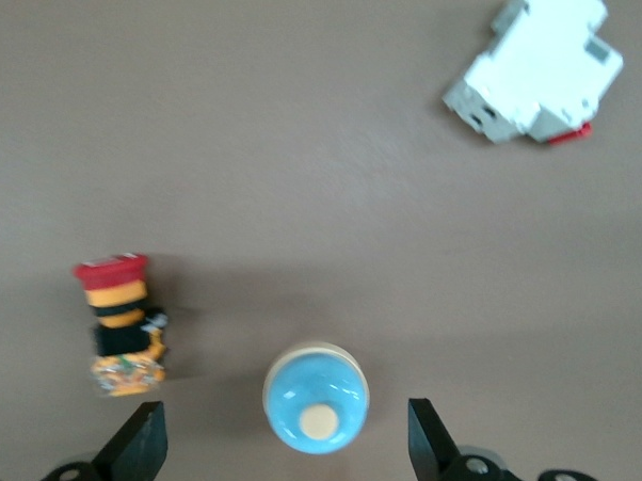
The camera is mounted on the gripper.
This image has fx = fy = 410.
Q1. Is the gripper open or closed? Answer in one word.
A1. Open

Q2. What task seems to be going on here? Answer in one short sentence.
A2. The gripper seems to be positioned to pick up one of the small objects on the flat surface.

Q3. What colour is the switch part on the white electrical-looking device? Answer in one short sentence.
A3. It is red.

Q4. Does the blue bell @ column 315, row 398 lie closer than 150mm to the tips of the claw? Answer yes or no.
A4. yes

